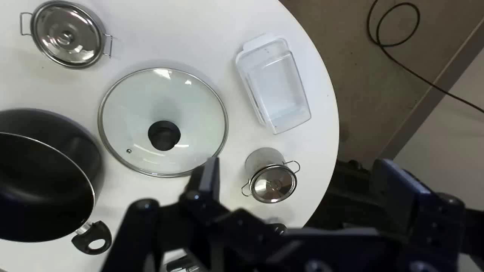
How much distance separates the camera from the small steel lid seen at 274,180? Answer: 52.9 centimeters.
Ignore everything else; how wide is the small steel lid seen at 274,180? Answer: 9.0 centimeters.
